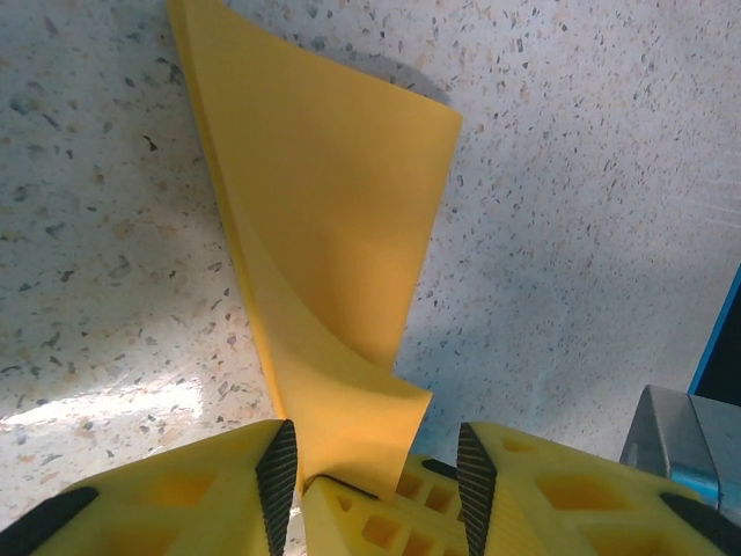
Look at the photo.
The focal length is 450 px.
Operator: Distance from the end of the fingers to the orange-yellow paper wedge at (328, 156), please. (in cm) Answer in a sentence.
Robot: That's about 7.1 centimetres.
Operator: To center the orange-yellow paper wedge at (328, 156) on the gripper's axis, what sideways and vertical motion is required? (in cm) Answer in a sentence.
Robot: It's 1.3 centimetres left and 4.7 centimetres up in the gripper's frame.
